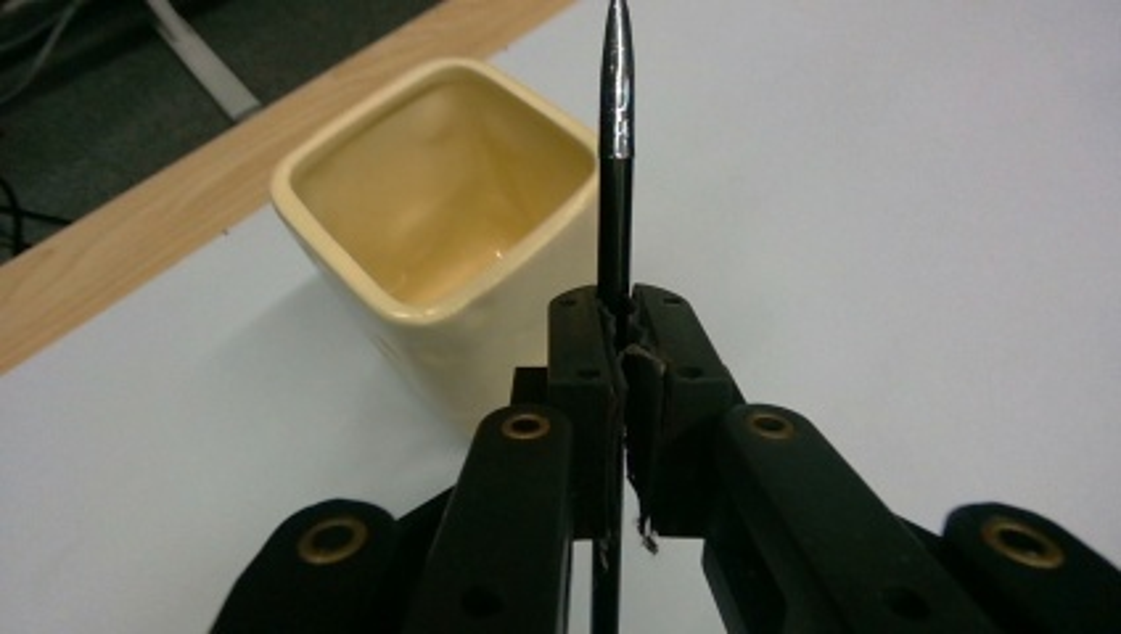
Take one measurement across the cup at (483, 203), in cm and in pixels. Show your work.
True size ≈ 8.2 cm
Edge pixels: (362, 307), (577, 123)
Size in pixels = √((577 − 362)² + (307 − 123)²) = 283 px
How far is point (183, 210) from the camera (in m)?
0.342
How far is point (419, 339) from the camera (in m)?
0.150
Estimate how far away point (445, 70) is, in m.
0.189
